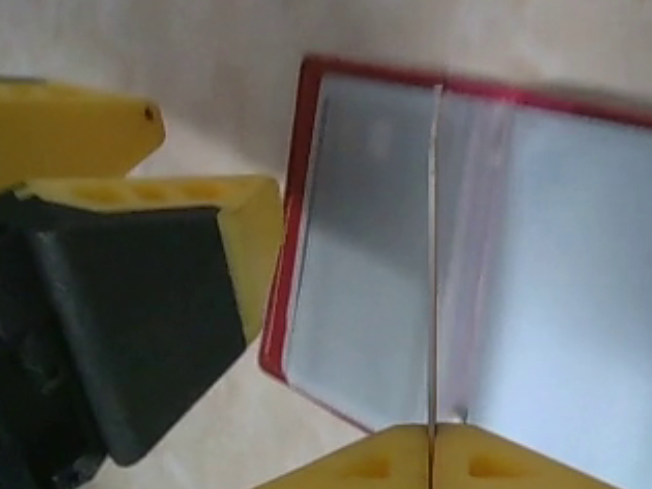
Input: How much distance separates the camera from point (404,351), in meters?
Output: 0.235 meters.
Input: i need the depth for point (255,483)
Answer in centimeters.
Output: 30.0 centimeters.
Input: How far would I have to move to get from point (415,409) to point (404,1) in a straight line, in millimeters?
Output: 115 millimeters.
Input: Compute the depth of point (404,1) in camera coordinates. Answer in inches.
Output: 8.9 inches.
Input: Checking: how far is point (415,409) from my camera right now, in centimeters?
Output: 23.2 centimeters.
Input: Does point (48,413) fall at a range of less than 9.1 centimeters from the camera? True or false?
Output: False.
